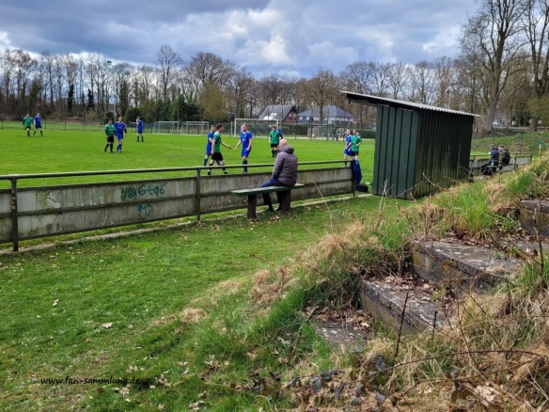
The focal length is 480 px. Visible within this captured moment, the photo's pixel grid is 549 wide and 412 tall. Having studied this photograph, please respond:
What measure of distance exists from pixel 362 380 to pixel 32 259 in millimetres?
5954

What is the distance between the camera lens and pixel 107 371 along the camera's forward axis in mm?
3906

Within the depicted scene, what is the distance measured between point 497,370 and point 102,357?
124 inches

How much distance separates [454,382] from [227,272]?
4.49 m

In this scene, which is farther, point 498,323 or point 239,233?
point 239,233

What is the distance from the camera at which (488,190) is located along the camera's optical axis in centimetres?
500

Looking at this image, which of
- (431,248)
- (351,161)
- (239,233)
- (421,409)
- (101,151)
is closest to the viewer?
(421,409)

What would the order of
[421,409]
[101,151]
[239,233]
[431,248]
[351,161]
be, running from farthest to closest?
1. [101,151]
2. [351,161]
3. [239,233]
4. [431,248]
5. [421,409]

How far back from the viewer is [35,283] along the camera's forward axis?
5978mm

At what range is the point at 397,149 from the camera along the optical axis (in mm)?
13769

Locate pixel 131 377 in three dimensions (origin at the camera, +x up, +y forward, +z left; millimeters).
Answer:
(-1332, 3768, 1113)

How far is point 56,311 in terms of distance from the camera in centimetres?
512

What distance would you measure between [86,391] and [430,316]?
8.40ft

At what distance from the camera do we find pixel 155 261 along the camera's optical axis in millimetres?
7022

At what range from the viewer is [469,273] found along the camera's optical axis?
3431 mm

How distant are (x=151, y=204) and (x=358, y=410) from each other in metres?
7.25

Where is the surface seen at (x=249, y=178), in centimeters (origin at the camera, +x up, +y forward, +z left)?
(63, 1101, 57)

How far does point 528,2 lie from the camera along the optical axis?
47.0m

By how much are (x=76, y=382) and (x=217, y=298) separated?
5.31ft

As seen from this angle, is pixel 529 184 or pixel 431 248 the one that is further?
pixel 529 184

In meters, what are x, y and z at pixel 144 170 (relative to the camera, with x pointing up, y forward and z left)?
(0.64, 8.81, 2.36)

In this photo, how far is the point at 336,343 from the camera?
3.36m

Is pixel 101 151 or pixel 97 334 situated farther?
pixel 101 151
